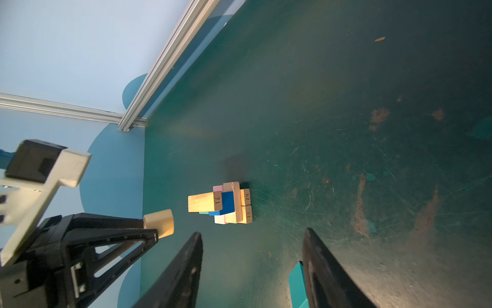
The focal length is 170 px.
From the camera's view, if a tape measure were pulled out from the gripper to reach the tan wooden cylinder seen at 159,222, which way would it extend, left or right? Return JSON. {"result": "left"}
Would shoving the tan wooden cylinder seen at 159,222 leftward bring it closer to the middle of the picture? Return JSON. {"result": "no"}
